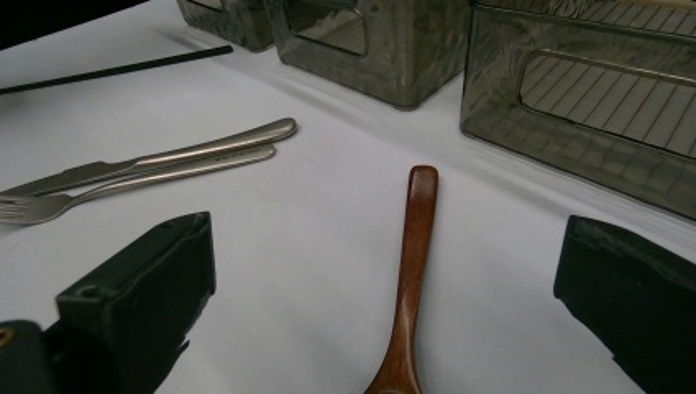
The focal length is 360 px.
Prompt: Camera-to-wooden spoon at (414, 238) range?
a. 3.7 in b. 6.5 in
Response: b

Prompt: Camera-to-knife at (163, 155) range?
a. 9.4 in b. 19.4 in
Response: a

Prompt: Camera-to-fork at (153, 178) range?
a. 4.3 in b. 2.1 in c. 8.9 in d. 1.0 in
Response: c

Prompt: Camera-to-surface at (598, 271) range?
a. 1.4 in b. 5.7 in c. 2.8 in
Response: c

Prompt: Camera-to-surface at (222, 375) range?
a. 10.6 in b. 5.5 in
Response: b

Prompt: Camera-to-surface at (521, 115) range?
a. 7.4 in b. 15.4 in
Response: a

Prompt: Depth estimate for the surface at (524, 330), please.
a. 3.2 in b. 5.4 in
Response: b

Prompt: Estimate the true distance between the knife at (163, 155) and the fork at (153, 178). Give it in inches.
Response: 0.8 in

